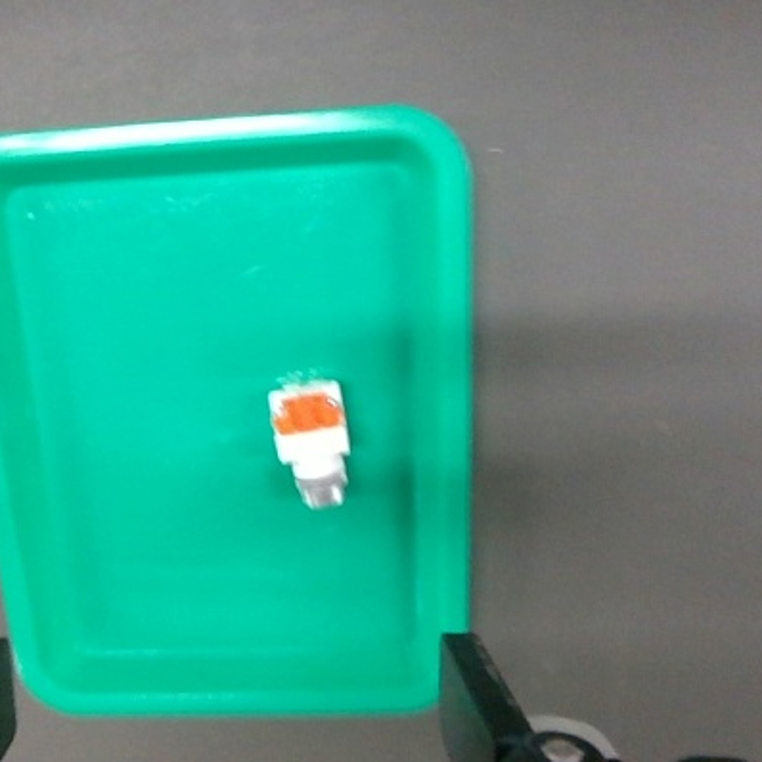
For a student exercise: find the displacement, in the gripper frame, from the fingertips to the green tray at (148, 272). Roughly is fine. Spell it out. Answer: left by two inches, up by four inches, forward by ten inches
